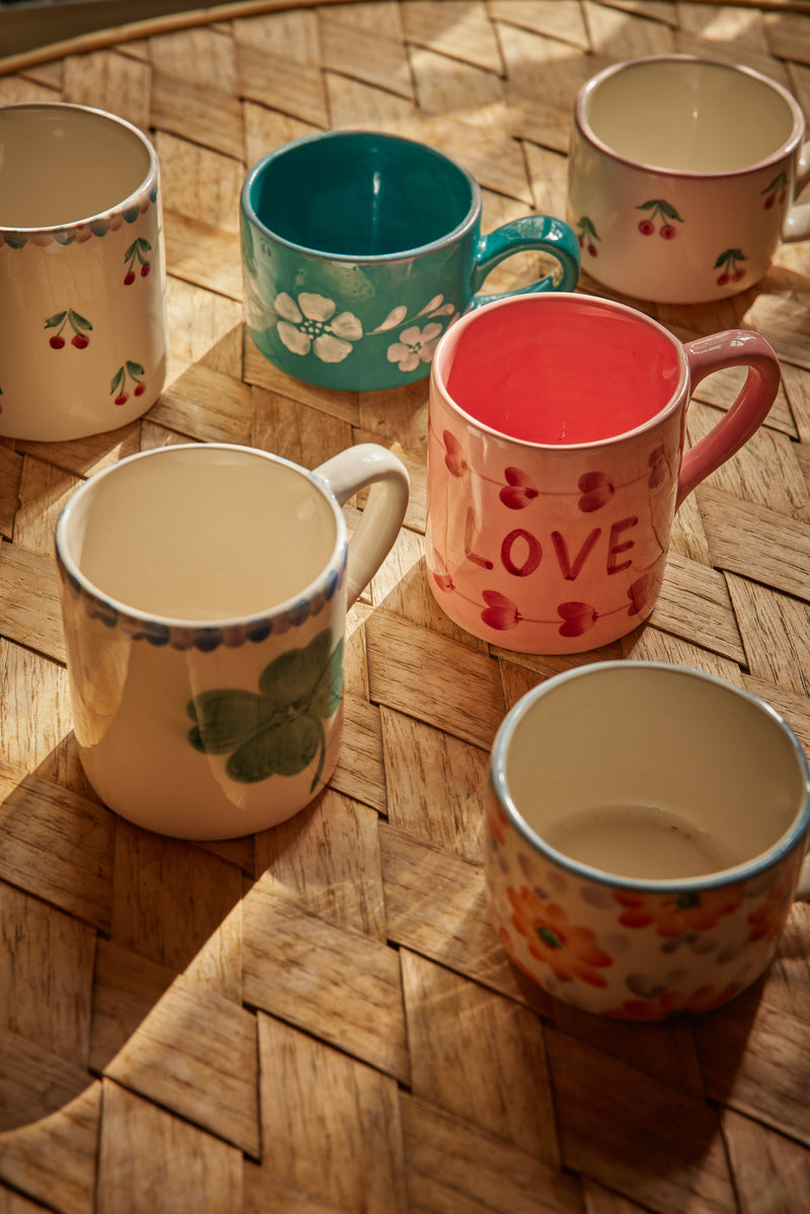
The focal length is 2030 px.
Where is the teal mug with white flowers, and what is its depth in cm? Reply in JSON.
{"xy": [373, 255], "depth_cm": 76.3}
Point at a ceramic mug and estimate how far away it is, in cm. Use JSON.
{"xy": [217, 629], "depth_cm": 55.0}
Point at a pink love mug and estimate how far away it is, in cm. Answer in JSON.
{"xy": [568, 463], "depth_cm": 61.7}
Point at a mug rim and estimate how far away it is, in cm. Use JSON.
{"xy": [200, 623], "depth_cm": 54.8}
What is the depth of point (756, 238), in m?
0.787
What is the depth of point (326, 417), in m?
0.752
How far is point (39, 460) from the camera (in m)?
0.730
